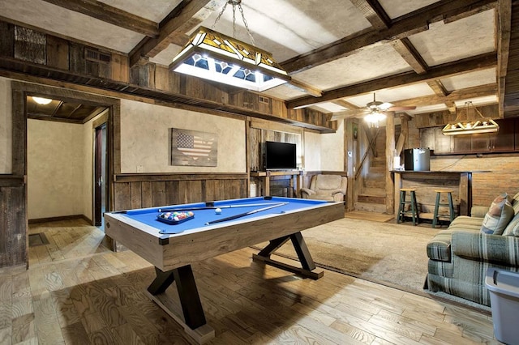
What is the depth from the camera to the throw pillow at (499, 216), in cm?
238.3
